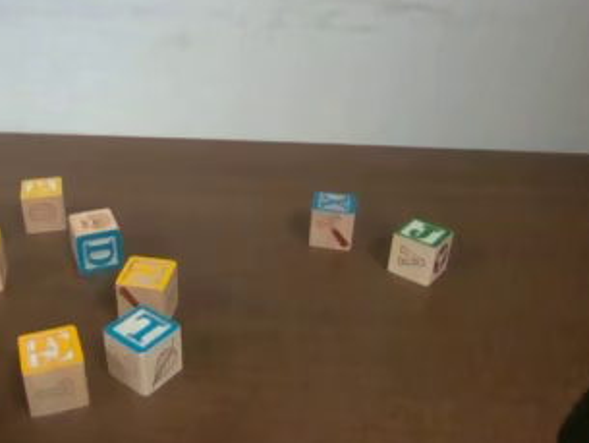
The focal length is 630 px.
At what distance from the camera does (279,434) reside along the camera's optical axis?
1.025ft

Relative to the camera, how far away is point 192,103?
0.616 meters

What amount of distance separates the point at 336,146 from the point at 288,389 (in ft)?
1.107

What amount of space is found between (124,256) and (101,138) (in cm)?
22.1

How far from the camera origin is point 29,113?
615mm

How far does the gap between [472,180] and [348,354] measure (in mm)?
271

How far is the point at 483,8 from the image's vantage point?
0.580 meters

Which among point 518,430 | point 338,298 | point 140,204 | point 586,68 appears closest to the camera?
point 518,430

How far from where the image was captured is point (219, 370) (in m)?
0.346

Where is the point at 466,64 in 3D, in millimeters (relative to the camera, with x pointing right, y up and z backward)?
(157, 146, -605)

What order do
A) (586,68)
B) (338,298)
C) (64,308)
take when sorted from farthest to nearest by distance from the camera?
(586,68), (338,298), (64,308)

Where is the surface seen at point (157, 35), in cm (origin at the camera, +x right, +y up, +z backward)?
(-13.1, 17.7, -58.3)

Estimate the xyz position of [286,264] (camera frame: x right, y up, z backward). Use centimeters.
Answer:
(-0.7, -3.0, -44.4)

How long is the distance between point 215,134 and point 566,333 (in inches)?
14.61

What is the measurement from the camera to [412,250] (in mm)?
427

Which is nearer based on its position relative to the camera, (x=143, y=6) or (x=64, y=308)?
(x=64, y=308)

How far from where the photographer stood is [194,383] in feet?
1.101

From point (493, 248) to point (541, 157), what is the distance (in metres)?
0.195

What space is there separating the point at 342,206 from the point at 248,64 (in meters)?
0.215

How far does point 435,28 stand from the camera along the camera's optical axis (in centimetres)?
58.8

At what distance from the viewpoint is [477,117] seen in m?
0.631

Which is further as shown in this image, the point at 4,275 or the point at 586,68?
the point at 586,68

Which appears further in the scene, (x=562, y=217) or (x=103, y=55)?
(x=103, y=55)
